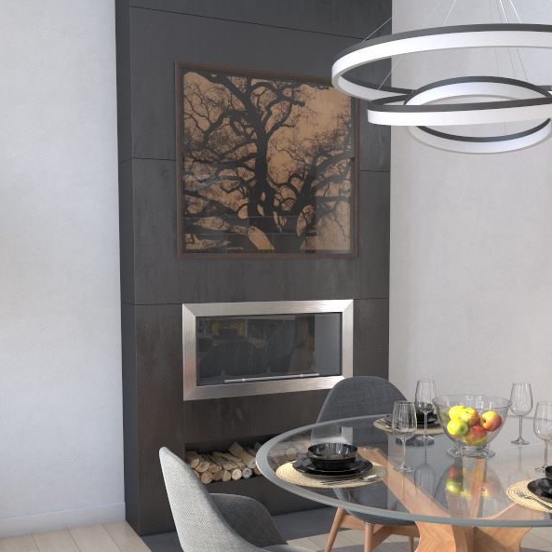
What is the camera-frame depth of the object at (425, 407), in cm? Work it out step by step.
Edges: (426, 379), (424, 445)
Actual span across the view ≈ 25.0 cm
Span in pixels = √((426 − 424)² + (445 − 379)²) = 66 px
Focal length ≈ 830 px
Distance from the camera = focal length × actual span ÷ span in pixels = 830 × 25.0 ÷ 66 = 314.4 cm
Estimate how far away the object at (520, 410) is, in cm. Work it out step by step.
Edges: (521, 382), (521, 446)
Actual span across the view ≈ 23.4 cm
Span in pixels = 446 − 382 = 64 px
Distance from the camera = focal length × actual span ÷ span in pixels = 830 × 23.4 ÷ 64 = 303.5 cm
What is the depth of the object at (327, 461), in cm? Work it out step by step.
Edges: (293, 462), (372, 467)
Actual span across the view ≈ 25.2 cm
Span in pixels = √((372 − 293)² + (467 − 462)²) = 79 px
Distance from the camera = focal length × actual span ÷ span in pixels = 830 × 25.2 ÷ 79 = 264.8 cm
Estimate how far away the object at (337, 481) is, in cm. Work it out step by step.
Edges: (289, 481), (383, 474)
Actual span across the view ≈ 30.2 cm
Span in pixels = √((383 − 289)² + (481 − 474)²) = 94 px
Distance from the camera = focal length × actual span ÷ span in pixels = 830 × 30.2 ÷ 94 = 266.7 cm
